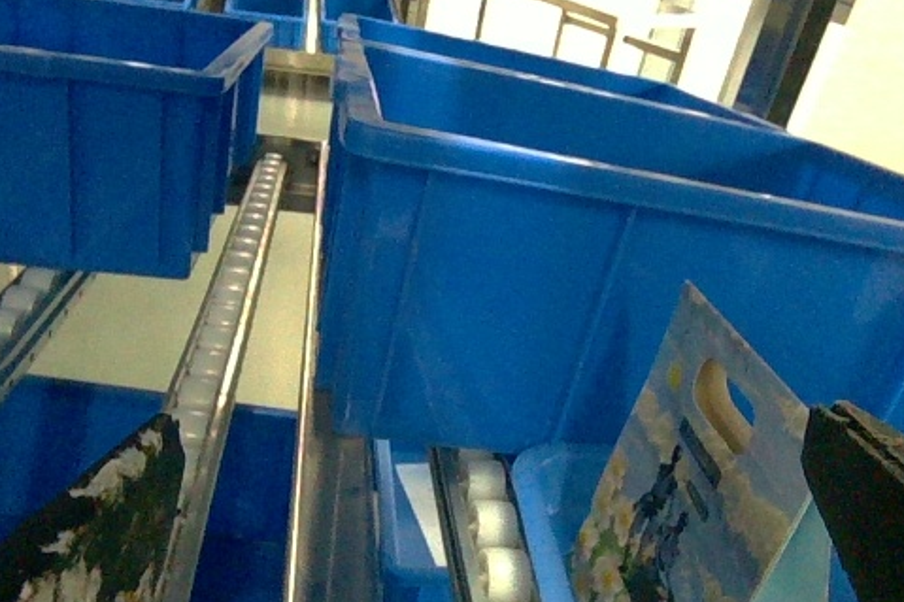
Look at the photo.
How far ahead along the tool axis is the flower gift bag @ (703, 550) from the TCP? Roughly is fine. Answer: Approx. 10 cm
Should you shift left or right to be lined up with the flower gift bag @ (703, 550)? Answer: Right
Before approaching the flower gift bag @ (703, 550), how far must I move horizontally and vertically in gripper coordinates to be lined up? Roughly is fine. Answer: 9 cm to the right, 15 cm down
